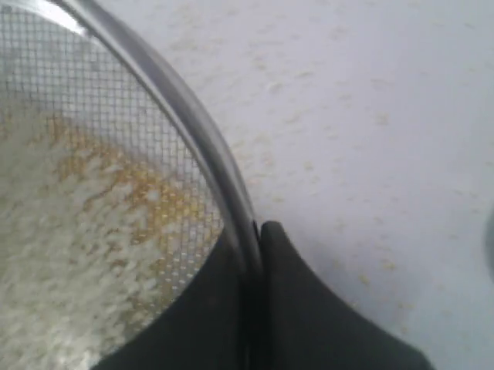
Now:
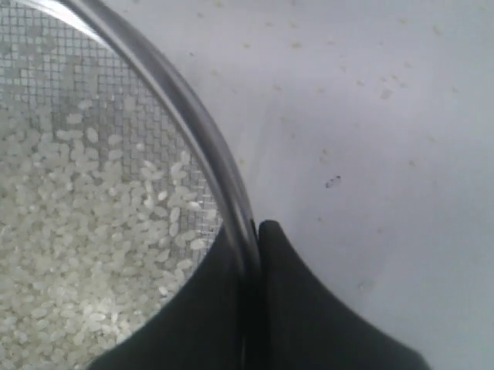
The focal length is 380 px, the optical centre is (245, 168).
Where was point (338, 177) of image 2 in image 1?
out of view
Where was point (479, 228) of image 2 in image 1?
out of view
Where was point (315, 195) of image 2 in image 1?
out of view
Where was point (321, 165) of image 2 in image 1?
out of view
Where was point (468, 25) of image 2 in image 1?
out of view
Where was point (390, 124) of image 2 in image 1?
out of view
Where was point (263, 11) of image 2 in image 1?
out of view
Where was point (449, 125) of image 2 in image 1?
out of view
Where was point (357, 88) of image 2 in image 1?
out of view
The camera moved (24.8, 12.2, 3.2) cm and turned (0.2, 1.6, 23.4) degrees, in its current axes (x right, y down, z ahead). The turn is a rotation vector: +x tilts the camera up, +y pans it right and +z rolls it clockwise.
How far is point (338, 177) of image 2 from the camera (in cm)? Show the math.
Match in image 1: out of view, so can't triangulate
Estimated depth ≈ 16.7 cm
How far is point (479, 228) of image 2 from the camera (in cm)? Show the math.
Match in image 1: out of view, so can't triangulate
Estimated depth ≈ 16.8 cm
